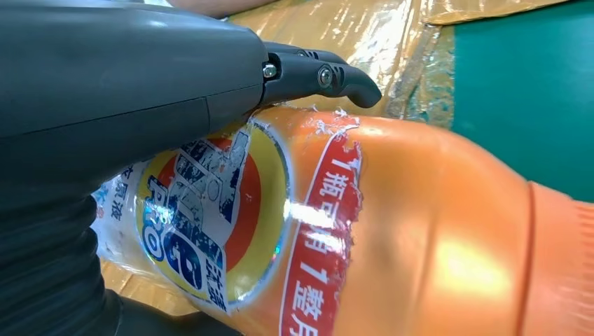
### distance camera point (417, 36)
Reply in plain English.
The distance from the camera to point (417, 36) is 19.9 centimetres.

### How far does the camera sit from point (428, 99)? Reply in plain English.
The estimated depth of point (428, 99) from the camera is 16.4 centimetres.

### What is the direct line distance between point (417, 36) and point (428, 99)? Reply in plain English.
Point (428, 99) lies at a distance from point (417, 36) of about 6.3 centimetres.

